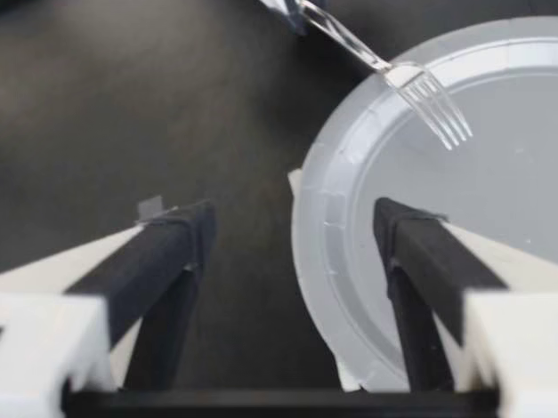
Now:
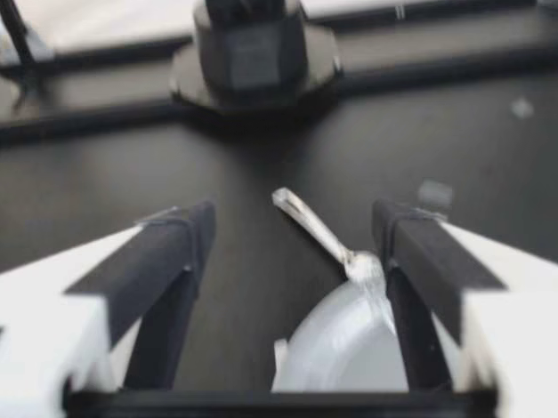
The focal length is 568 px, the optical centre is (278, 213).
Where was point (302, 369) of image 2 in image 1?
[319, 198]
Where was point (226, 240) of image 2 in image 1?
[214, 77]
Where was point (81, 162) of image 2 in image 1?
[42, 29]
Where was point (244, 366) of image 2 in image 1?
[259, 208]
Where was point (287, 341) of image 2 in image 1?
[300, 171]
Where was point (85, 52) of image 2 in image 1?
out of view
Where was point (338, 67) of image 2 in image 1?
out of view
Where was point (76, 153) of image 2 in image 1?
[35, 21]
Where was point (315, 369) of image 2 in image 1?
[333, 194]
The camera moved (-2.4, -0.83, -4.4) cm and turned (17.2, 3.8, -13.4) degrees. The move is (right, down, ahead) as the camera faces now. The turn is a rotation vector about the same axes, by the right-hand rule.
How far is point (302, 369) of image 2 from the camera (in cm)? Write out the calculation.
Same point in image 1: (319, 198)
Lens distortion: small
Corrected for the turn = (319, 198) rotated by (-17.2, -3.8, 13.4) degrees = (264, 377)
Parallax in x = 264 - 302 = -38 px
Pixels from centre = 264 - 278 = -14 px
Depth = (focal length × move right - pixels from centre × move ahead) / parallax = (568 × (-2.4) - (-14) × (-4.4)) / (-38) = (-1363.2 - 61.6) / (-38) = -1424.8 / (-38) = 37.5 cm
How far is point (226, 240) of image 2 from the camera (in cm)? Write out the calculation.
Same point in image 1: (214, 77)
Lens distortion: small
Corrected for the turn = (214, 77) rotated by (-17.2, -3.8, 13.4) degrees = (191, 233)
Parallax in x = 191 - 226 = -35 px
Pixels from centre = 191 - 278 = -87 px
Depth = (focal length × move right - pixels from centre × move ahead) / parallax = (568 × (-2.4) - (-87) × (-4.4)) / (-35) = (-1363.2 - 382.8) / (-35) = -1746 / (-35) = 49.9 cm
